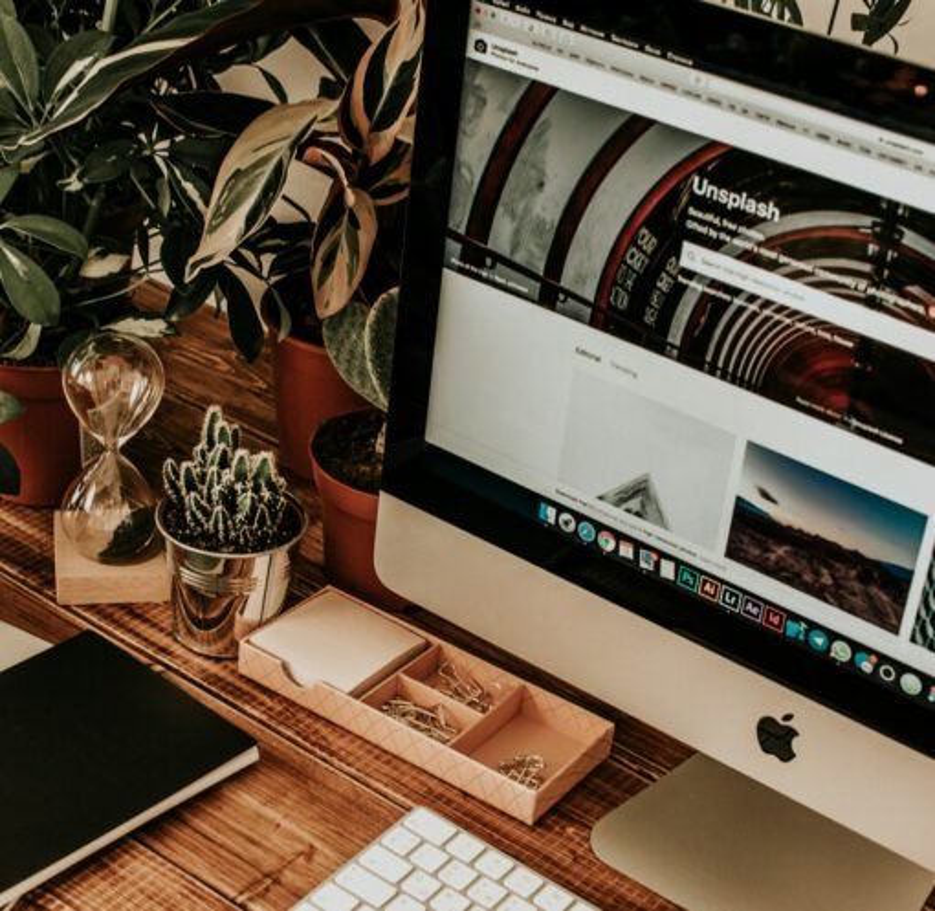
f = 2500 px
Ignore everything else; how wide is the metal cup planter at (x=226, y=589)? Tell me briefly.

About 0.3 ft across.

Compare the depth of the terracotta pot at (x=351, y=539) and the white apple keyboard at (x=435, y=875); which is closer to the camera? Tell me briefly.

The white apple keyboard, I think.

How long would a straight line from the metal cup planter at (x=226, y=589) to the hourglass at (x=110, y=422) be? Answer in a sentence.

It's about 0.4 ft.

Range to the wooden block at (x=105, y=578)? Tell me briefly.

Estimated at 4.7 ft.

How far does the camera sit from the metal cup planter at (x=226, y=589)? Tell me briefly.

Depth: 4.5 ft.

